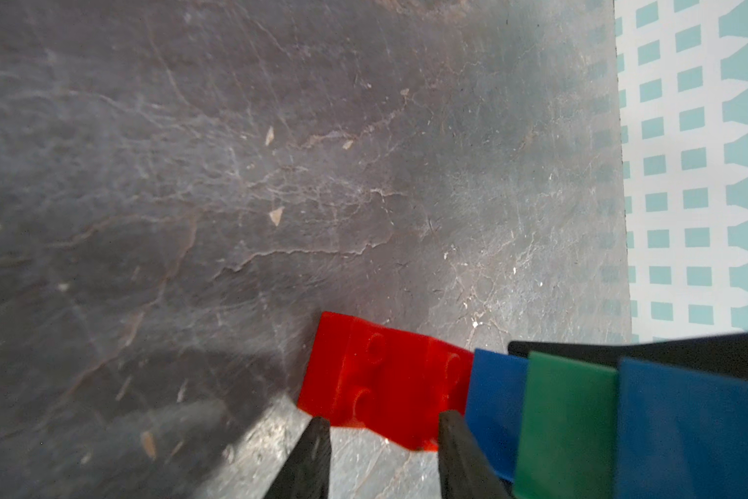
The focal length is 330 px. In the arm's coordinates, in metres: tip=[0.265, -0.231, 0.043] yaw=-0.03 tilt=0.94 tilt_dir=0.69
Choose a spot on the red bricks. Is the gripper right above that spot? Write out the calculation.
Red bricks: at (380, 374)
Where the gripper would land: (350, 421)
Error right in the image ≈ 0.011 m
Error up in the image ≈ 0.011 m
Image right, in the arm's axes = (cos(yaw), sin(yaw)) = (cos(-0.03), sin(-0.03)) = (1.000, -0.030)
Image up, in the arm's axes = (-sin(yaw), cos(yaw)) = (0.030, 1.000)
Move = error right × image right + error up × image up = 0.011 × (1.000, -0.030) + 0.011 × (0.030, 1.000) = (0.011, 0.011) m
Goal = tip + move = (0.265, -0.231) + (0.011, 0.011) = (0.276, -0.220) m
Length of the move = √(0.011² + 0.011²) = 0.016 m
Lined up (within 0.02 m)? 0.016 < 0.02, so yes
